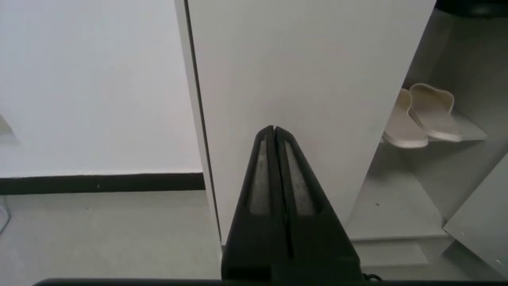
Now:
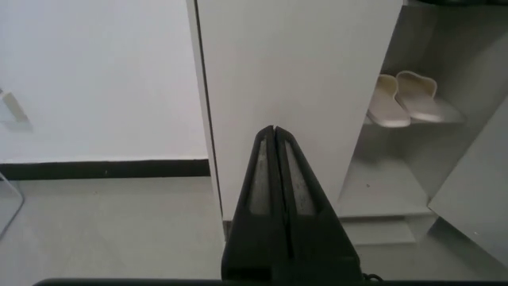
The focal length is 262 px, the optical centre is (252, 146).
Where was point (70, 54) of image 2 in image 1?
[56, 64]
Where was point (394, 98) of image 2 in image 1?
[407, 113]
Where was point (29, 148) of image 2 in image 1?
[15, 162]
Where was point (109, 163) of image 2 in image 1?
[100, 177]
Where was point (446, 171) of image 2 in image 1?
[464, 193]
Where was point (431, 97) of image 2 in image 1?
[448, 112]
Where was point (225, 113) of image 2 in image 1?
[223, 136]
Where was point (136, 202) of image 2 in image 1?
[130, 219]
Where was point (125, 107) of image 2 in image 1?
[117, 120]
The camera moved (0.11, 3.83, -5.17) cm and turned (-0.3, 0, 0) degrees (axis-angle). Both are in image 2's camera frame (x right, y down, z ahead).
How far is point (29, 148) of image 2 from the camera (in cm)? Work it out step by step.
Same point in image 1: (15, 162)
Lens distortion: small
Corrected for the turn = (15, 162) rotated by (0.3, 0, 0) degrees = (15, 161)
Disparity in x = 15 - 29 = -14 px
Pixels from centre = 15 - 252 = -237 px
Depth = (focal length * move right - pixels from centre * move ahead) / disparity = (262 * 0.11 - (-237) * (-5.17)) / (-14) = (28.82 - 1225.29) / (-14) = -1196.47 / (-14) = 85.5 cm
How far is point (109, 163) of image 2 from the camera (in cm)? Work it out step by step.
Same point in image 1: (100, 177)
Lens distortion: small
Corrected for the turn = (100, 177) rotated by (0.3, 0, 0) degrees = (100, 176)
Disparity in y = 176 - 163 = 13 px
Pixels from centre = 176 - 146 = 30 px
Depth = (focal length * move down - pixels from centre * move ahead) / disparity = (262 * 3.83 - 30 * (-5.17)) / 13 = (1003.46 - (-155.1)) / 13 = 1158.56 / 13 = 89.1 cm
